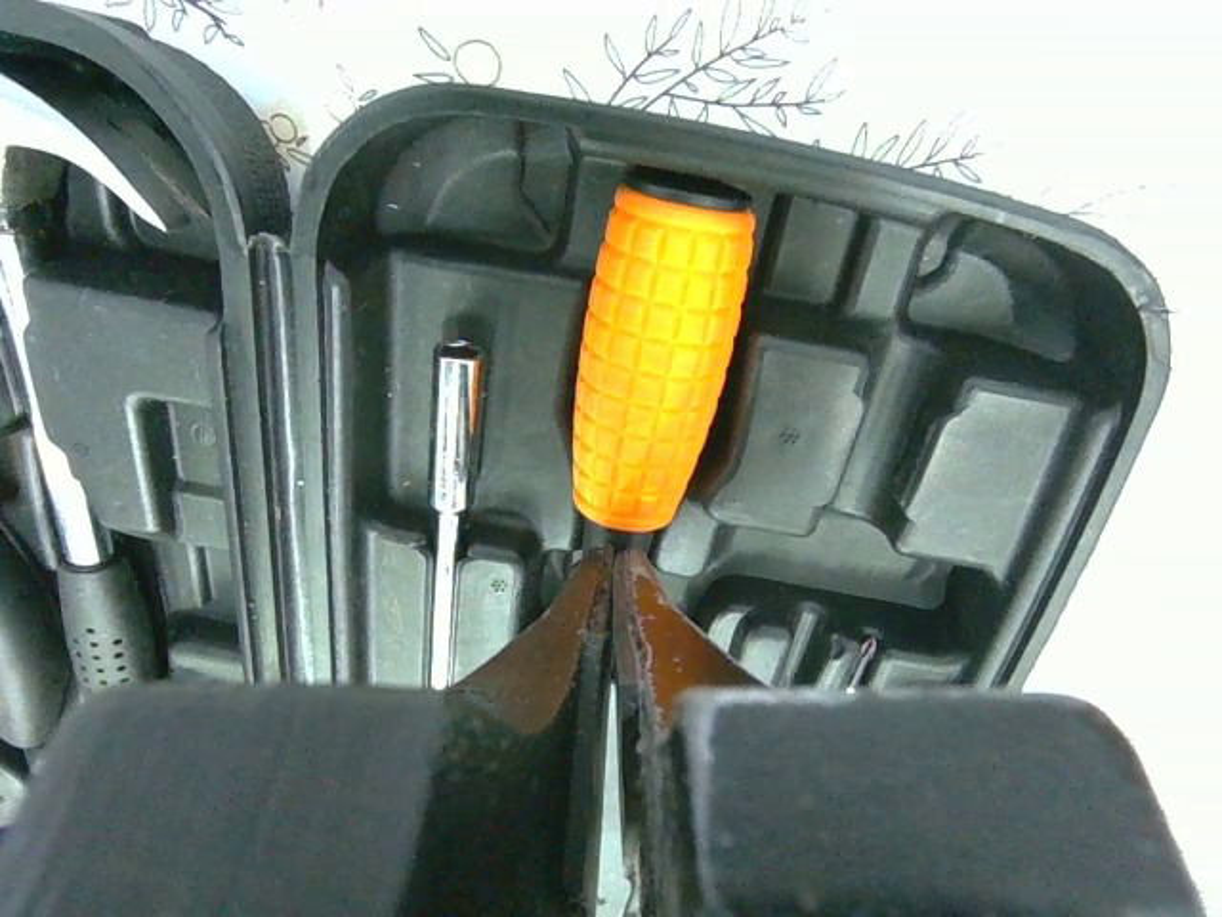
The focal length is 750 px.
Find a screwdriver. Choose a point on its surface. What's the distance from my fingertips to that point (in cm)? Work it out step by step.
Where the fingertips would meet: at (614, 560), depth ≈ 14.9 cm
Screwdriver: at (669, 291), depth ≈ 11.7 cm
Forward = object depth - fingertip depth = 11.7 - 14.9 = -3.2 cm
Right of the fingertips ≈ 0.9 cm
Down from the fingertips ≈ -4.6 cm
Straight-line distance = sqrt(forward^2 + right^2 + down^2) = sqrt((-3.2)^2 + 0.9^2 + (-4.6)^2) = 5.7 cm
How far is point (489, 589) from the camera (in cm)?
15.2
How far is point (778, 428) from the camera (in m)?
0.133
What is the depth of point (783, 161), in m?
0.106
